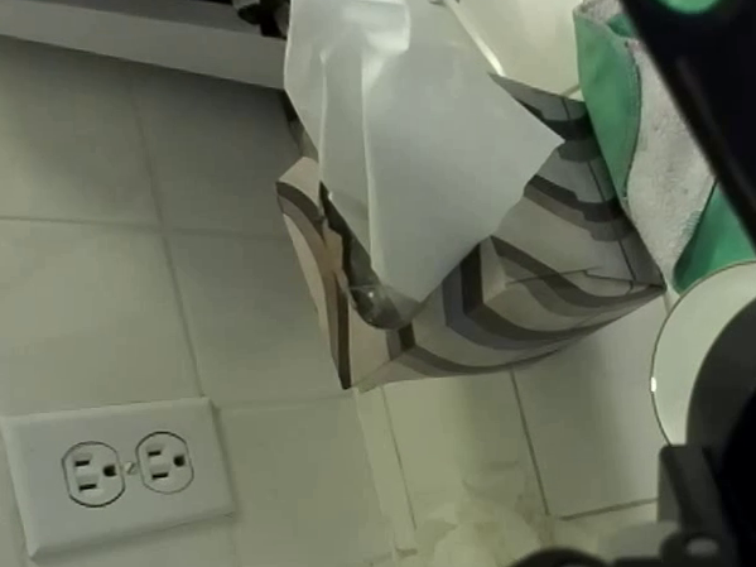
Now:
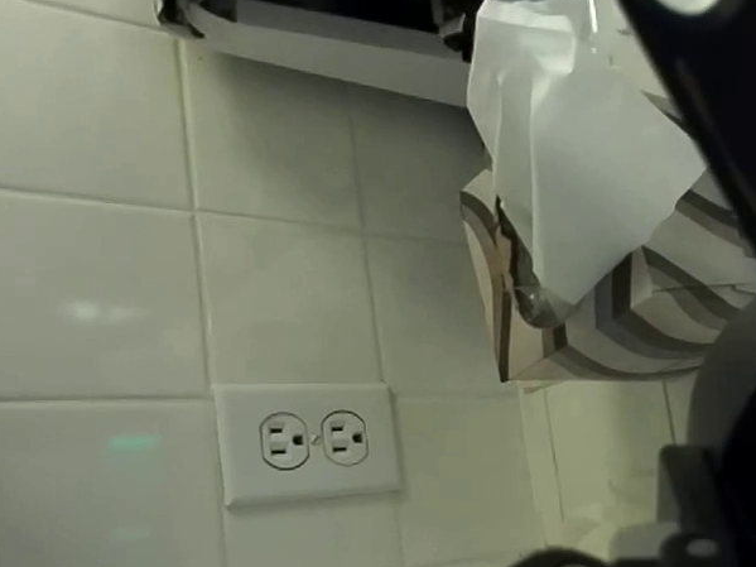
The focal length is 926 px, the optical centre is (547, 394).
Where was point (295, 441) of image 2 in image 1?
[107, 472]
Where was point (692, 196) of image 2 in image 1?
[538, 180]
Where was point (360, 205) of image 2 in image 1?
[156, 199]
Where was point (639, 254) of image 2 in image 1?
[488, 244]
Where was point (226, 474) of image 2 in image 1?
[26, 519]
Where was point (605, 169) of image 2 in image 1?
[448, 155]
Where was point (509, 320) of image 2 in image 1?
[346, 321]
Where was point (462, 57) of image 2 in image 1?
[263, 31]
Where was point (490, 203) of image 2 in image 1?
[313, 195]
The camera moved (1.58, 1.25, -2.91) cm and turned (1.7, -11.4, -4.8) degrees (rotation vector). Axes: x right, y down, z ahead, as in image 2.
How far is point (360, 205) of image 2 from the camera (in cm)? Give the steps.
Match in image 1: (156, 199)
Lens distortion: small
Corrected for the turn = (156, 199) rotated by (-1.7, 11.4, 4.8) degrees = (375, 216)
Shift in x = 375 − 360 = 15 px
Pixels from centre = 375 − 547 = -172 px
Depth = (focal length × move right − pixels from centre × move ahead) / shift = (926 × 1.58 − (-172) × (-2.91)) / 15 = (1463.08 − 500.52) / 15 = 962.56 / 15 = 64.2 cm
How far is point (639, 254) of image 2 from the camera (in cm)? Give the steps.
Match in image 1: (488, 244)
Lens distortion: small
Corrected for the turn = (488, 244) rotated by (-1.7, 11.4, 4.8) degrees = (684, 274)
Shift in x = 684 − 639 = 45 px
Pixels from centre = 684 − 547 = 137 px
Depth = (focal length × move right − pixels from centre × move ahead) / shift = (926 × 1.58 − 137 × (-2.91)) / 45 = (1463.08 − (-398.67)) / 45 = 1861.75 / 45 = 41.4 cm
